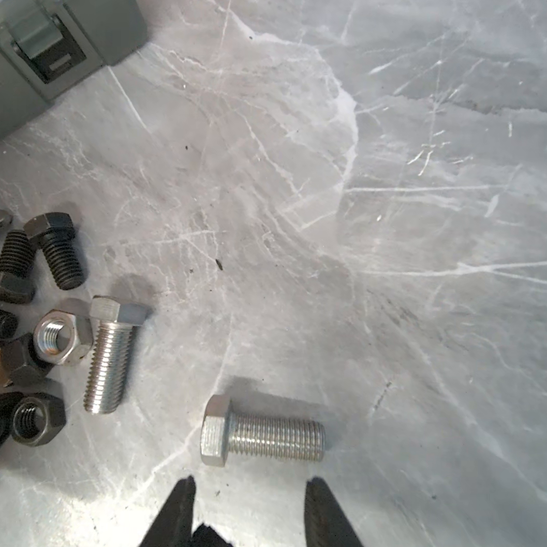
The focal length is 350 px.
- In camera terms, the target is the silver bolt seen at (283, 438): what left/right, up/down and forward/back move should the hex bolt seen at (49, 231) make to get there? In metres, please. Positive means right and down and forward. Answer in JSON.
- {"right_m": 0.112, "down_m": 0.083, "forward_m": -0.033}
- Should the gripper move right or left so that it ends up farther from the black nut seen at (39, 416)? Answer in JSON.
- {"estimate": "right"}
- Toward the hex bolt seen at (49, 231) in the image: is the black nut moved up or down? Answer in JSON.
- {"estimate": "up"}
